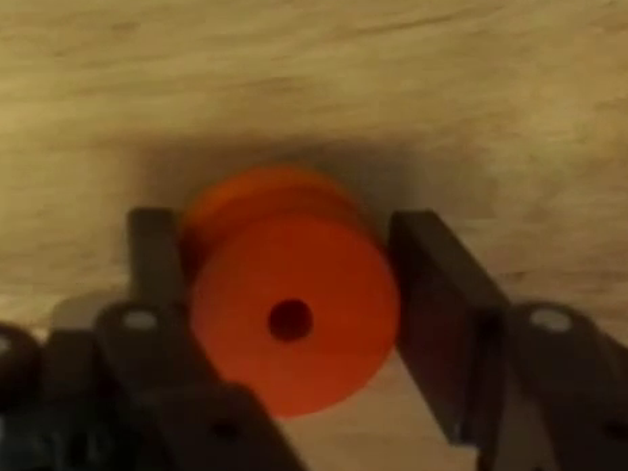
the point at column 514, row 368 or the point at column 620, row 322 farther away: the point at column 620, row 322
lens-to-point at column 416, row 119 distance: 18 cm
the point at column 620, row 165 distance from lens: 19 cm
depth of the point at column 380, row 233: 18 cm
